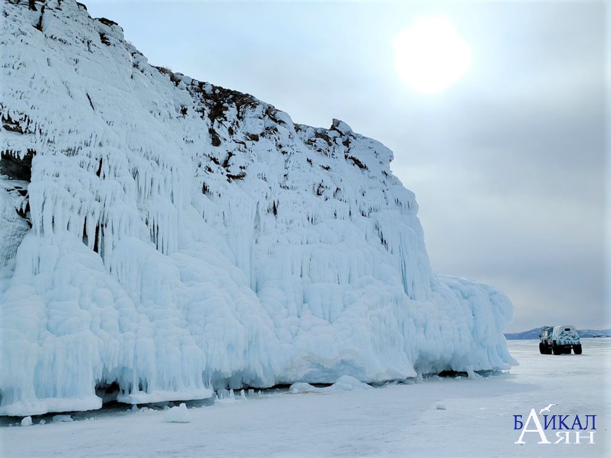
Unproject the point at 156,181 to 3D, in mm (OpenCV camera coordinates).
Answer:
(-4746, -1524, 15492)

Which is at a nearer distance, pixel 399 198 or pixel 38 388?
pixel 38 388

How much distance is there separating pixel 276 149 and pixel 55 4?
32.7 feet

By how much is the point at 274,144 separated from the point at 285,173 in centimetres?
165

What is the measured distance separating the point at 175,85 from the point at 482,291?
17.6 meters

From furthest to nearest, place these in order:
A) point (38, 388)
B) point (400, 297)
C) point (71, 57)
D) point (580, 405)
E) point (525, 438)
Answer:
point (400, 297)
point (71, 57)
point (580, 405)
point (38, 388)
point (525, 438)

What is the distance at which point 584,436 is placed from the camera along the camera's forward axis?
9102 mm

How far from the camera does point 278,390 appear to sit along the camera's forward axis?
17.1 metres

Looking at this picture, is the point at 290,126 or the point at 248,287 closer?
the point at 248,287

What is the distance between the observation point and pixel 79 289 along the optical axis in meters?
12.0

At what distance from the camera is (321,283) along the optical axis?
19.1 m

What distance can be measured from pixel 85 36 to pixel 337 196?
1206 centimetres

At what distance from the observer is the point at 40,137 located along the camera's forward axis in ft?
43.5

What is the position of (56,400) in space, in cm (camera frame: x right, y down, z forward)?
(-547, 378, 1072)

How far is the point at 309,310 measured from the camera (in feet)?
60.3

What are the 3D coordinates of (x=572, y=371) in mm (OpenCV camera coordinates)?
(13452, 7196, 24594)

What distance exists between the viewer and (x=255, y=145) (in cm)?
2184

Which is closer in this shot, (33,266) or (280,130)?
(33,266)

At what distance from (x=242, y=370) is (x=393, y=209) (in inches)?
477

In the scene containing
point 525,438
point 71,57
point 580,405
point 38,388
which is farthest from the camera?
point 71,57

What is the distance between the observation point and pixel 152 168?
15.6 meters

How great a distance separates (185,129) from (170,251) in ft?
21.3

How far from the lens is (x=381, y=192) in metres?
24.4
